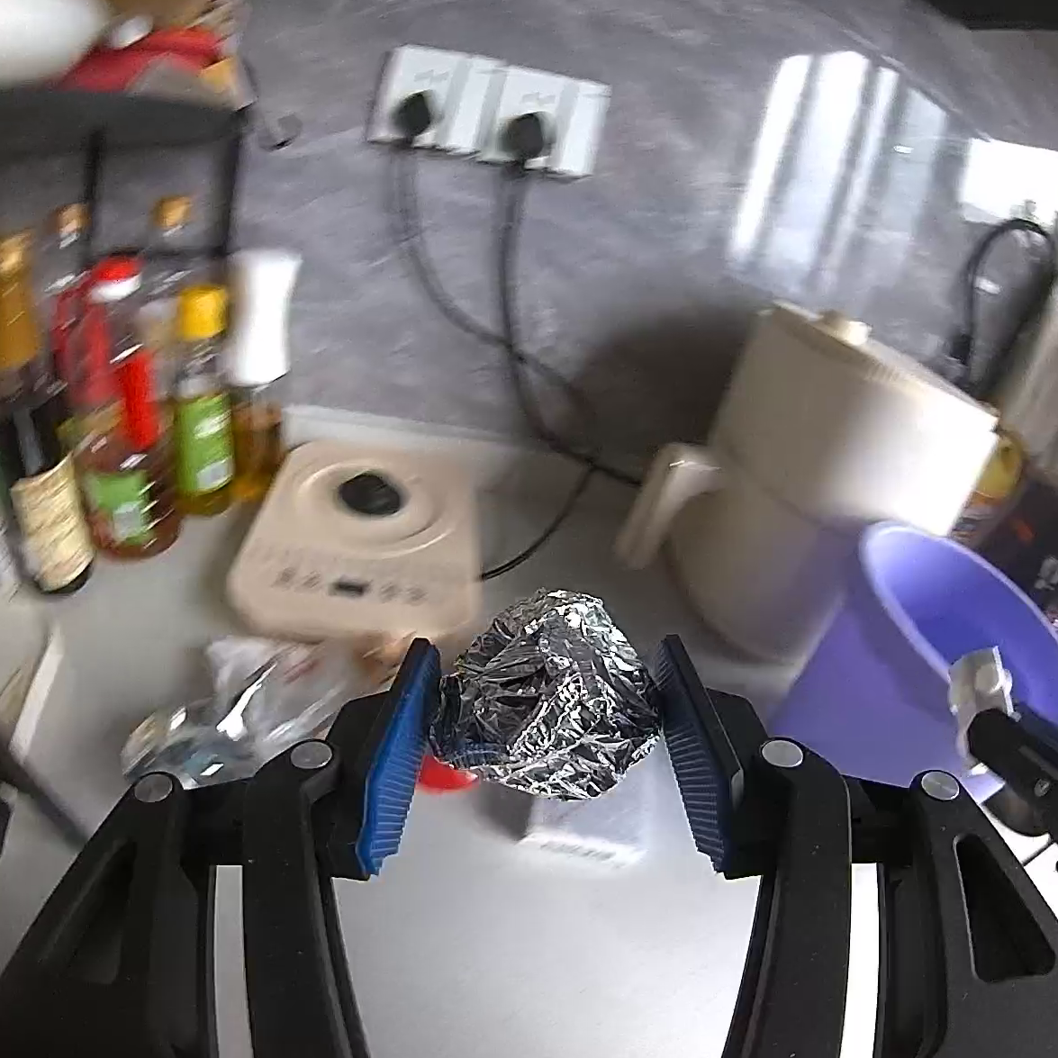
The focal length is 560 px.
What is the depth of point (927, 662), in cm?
19.8
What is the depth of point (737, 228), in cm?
43.6
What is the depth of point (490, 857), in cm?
24.6
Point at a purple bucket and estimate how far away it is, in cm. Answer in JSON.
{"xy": [921, 602], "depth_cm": 33.7}
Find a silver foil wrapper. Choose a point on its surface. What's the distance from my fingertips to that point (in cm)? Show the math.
Where the fingertips would meet: at (542, 657), depth ≈ 13.1 cm
Silver foil wrapper: at (546, 708), depth ≈ 10.1 cm
Ahead = object depth − fingertip depth = 10.1 − 13.1 = -3.0 cm
Right of the fingertips ≈ 0.1 cm
Down from the fingertips ≈ 0.2 cm
Distance = √(ahead² + right² + down²) = √((-3.0)² + 0.1² + 0.2²) = 3.0 cm
